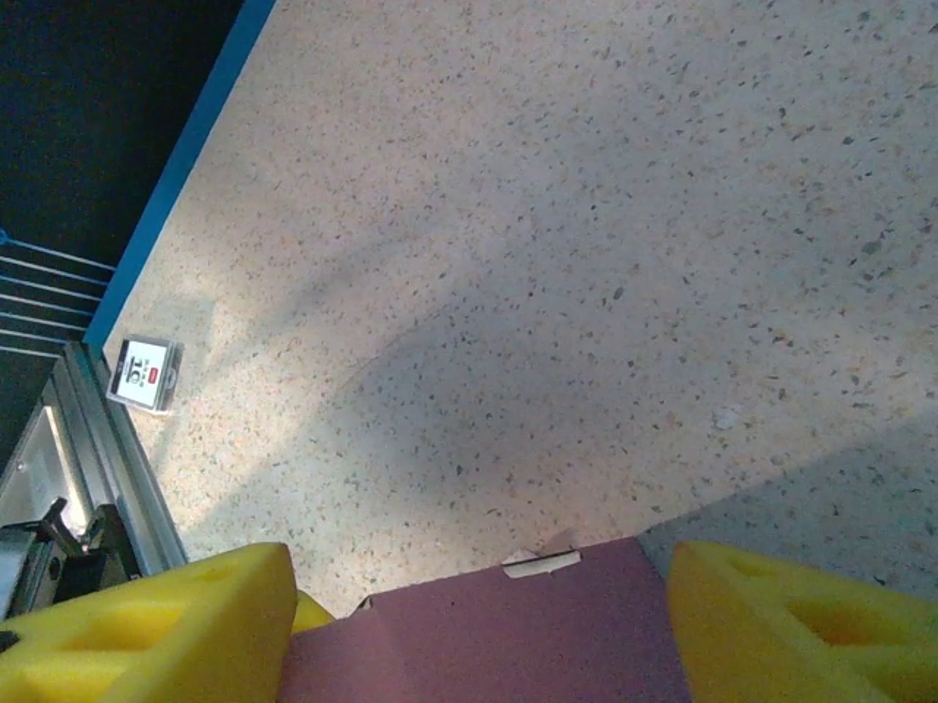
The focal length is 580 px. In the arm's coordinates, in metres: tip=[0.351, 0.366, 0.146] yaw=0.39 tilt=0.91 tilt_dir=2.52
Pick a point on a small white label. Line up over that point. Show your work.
Small white label: at (144, 374)
Spot straight below the gripper: (697, 539)
Offset right in the picture ~ -0.394 m
Offset up in the picture ~ 0.117 m
Picture right, in the arm's axes = (cos(yaw), sin(yaw)) = (cos(0.39), sin(0.39)) = (0.925, 0.380)
Picture up, in the arm's axes = (-sin(yaw), cos(yaw)) = (-0.380, 0.925)
Move = offset right * picture right + offset up * picture up = -0.394 * (0.925, 0.380) + 0.117 * (-0.380, 0.925) = (-0.409, -0.041) m
New position = tip + move = (0.351, 0.366) + (-0.409, -0.041) = (-0.058, 0.325) m
Distance to move = sqrt((-0.409)**2 + (-0.041)**2) = 0.411 m
Already lined up (within 0.02 m)? 0.411 >= 0.02, so no
